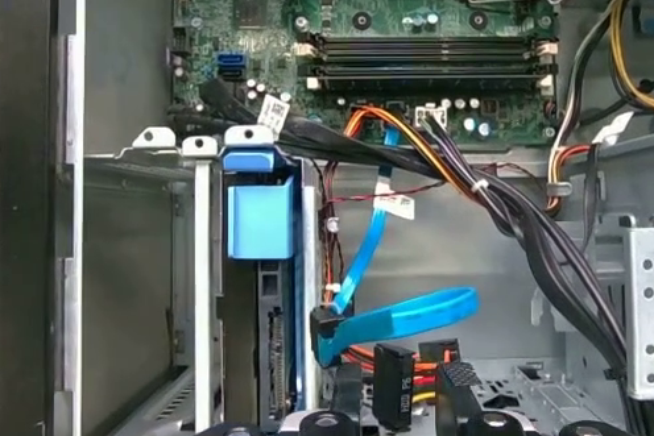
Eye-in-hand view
lens-to-black plug distance (cm): 16.2
physical length of the black plug (cm): 2.6
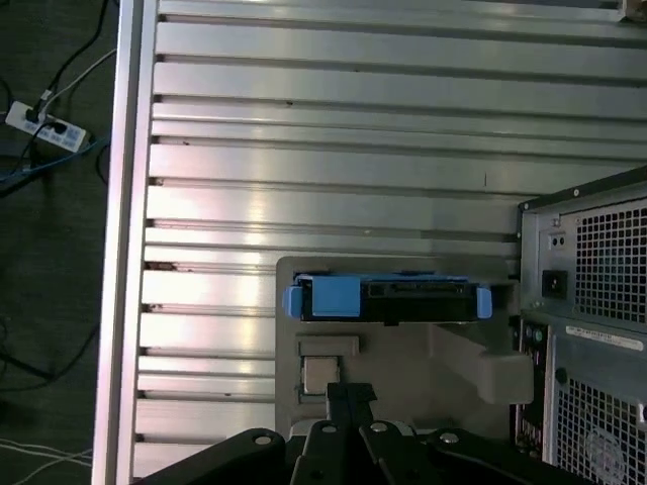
lens-to-flat grey plastic holder distance (cm): 37.0
